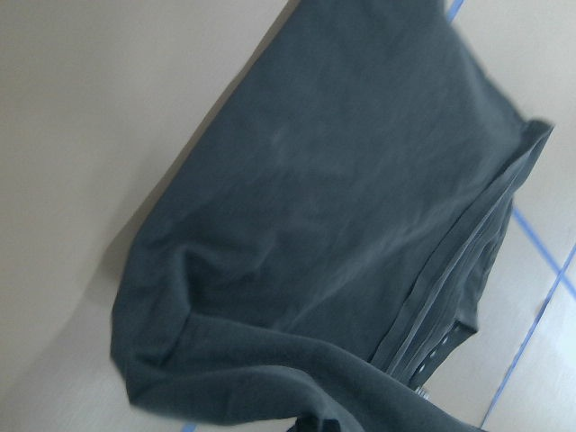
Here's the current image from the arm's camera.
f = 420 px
Between pixel (x=541, y=127) and pixel (x=40, y=352), what's closest to the camera? pixel (x=40, y=352)
In this picture, how far from the camera is pixel (x=16, y=279)? Report lengths in m. 0.250 m
Is pixel (x=188, y=257) nearer to the camera than pixel (x=80, y=76), or the other way round? pixel (x=80, y=76)
What distance is there between pixel (x=16, y=279) and pixel (x=188, y=257)? Report lengths in m. 0.103 m
